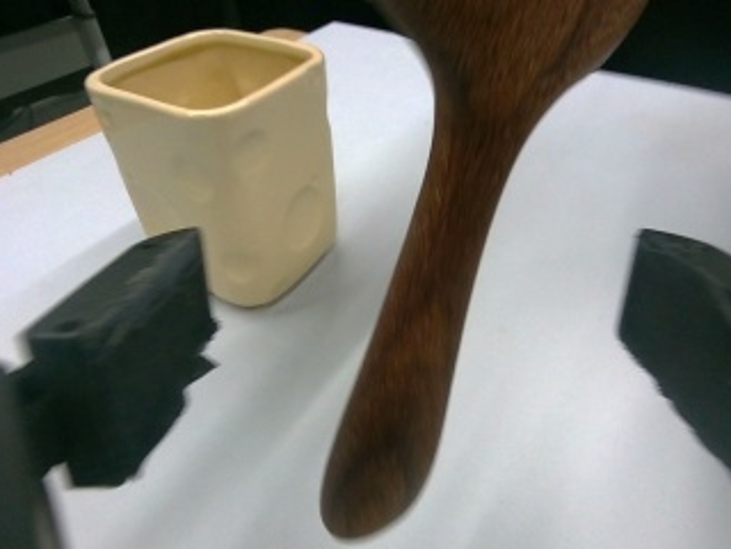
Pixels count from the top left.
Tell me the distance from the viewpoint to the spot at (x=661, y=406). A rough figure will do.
21 centimetres.
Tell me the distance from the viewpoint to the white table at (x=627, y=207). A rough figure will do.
32 centimetres.
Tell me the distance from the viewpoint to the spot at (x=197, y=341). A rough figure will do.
9 centimetres.
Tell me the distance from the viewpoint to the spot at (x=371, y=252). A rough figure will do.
29 centimetres.
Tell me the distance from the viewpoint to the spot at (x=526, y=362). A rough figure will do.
23 centimetres.
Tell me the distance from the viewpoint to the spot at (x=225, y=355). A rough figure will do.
24 centimetres.
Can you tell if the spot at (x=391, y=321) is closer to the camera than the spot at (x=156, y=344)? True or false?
False.
